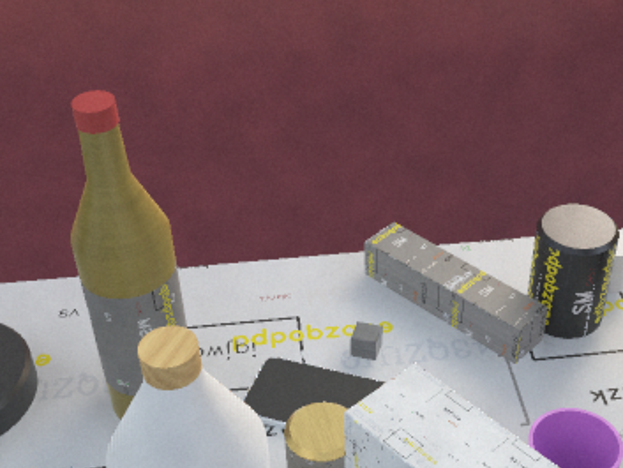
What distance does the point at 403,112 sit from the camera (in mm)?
1309

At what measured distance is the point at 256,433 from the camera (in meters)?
0.538

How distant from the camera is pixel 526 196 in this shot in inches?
55.66

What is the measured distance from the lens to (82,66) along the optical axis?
4.036ft

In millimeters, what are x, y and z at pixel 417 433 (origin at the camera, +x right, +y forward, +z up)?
(60, 558, -114)

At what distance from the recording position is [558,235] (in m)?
0.875

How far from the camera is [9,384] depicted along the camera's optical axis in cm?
86.3

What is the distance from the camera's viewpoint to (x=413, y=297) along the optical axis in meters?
0.969

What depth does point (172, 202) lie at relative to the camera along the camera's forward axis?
136.4 centimetres

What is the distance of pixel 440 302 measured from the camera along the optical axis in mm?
942

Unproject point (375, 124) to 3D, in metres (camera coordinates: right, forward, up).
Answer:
(0.084, 1.317, 0.145)

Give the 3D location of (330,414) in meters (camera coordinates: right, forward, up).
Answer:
(0.014, 0.689, -0.126)
